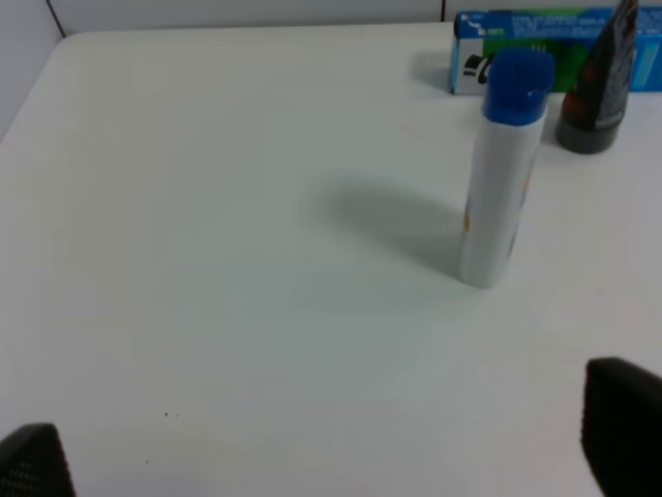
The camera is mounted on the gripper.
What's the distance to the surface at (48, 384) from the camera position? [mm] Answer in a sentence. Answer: Seen from the camera, the surface at (48, 384) lies at a depth of 402 mm.
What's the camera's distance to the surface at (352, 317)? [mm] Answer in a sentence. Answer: From the viewpoint of this photo, the surface at (352, 317) is 419 mm away.
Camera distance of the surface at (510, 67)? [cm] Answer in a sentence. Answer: The depth of the surface at (510, 67) is 31.8 cm.
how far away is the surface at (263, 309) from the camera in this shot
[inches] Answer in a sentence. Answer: The surface at (263, 309) appears at a camera distance of 16.9 in.
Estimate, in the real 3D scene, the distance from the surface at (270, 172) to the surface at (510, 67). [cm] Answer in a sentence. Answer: A string stretched from the surface at (270, 172) to the surface at (510, 67) would measure 24.7 cm.
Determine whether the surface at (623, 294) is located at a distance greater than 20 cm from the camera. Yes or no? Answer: Yes.
